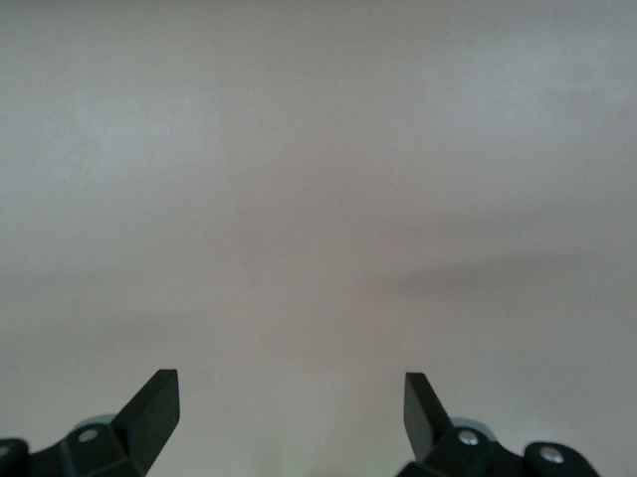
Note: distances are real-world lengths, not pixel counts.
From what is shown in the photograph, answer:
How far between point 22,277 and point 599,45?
35.71 inches

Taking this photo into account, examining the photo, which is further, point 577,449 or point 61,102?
point 577,449

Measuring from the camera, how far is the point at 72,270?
0.582 metres

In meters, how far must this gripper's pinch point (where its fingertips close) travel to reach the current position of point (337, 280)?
0.435

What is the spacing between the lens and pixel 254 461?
664 mm

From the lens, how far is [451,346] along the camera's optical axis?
24.66 inches

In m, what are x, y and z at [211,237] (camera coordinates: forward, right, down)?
(0.577, -0.164, -0.005)

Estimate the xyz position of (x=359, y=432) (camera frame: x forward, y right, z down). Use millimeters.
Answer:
(657, 66, 331)

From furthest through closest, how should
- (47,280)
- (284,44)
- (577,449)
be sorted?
(577,449) > (47,280) > (284,44)

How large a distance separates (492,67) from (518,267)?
0.990 ft

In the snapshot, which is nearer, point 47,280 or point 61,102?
point 61,102

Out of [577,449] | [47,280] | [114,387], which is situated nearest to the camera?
[47,280]

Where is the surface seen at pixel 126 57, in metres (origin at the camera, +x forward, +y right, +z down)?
(0.519, -0.264, -0.249)

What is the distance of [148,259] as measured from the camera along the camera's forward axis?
1.909 feet

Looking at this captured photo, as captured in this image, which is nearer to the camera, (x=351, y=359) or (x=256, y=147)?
(x=256, y=147)

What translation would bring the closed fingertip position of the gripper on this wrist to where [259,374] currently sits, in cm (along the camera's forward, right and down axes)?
(46.4, -9.0, 16.0)

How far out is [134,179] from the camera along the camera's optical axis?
0.555 m

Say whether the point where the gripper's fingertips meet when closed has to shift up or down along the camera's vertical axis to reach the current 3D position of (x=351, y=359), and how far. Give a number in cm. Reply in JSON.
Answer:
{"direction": "down", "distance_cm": 13.5}

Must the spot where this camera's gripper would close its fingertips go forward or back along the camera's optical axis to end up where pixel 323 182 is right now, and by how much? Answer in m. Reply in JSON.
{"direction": "forward", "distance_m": 0.400}

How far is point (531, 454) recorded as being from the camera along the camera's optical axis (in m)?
0.096

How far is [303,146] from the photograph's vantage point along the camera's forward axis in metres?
0.552

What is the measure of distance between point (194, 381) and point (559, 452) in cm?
62.2

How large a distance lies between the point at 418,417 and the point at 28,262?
2.147 ft

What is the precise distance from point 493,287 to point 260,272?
36.6 cm

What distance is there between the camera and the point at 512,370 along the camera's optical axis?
0.638 m

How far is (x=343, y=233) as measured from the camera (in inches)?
22.84

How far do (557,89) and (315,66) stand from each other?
0.347 meters
